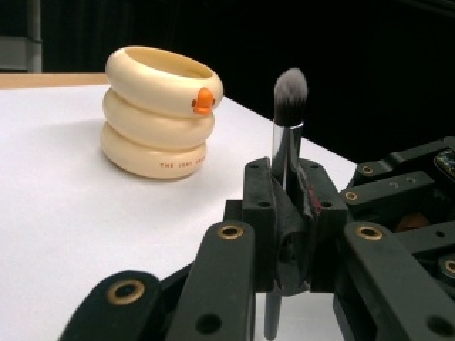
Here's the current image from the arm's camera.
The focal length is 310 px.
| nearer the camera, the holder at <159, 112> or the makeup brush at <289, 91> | makeup brush |
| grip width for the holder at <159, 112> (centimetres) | 9.5 |
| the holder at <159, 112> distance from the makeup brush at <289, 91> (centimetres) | 18.4 |
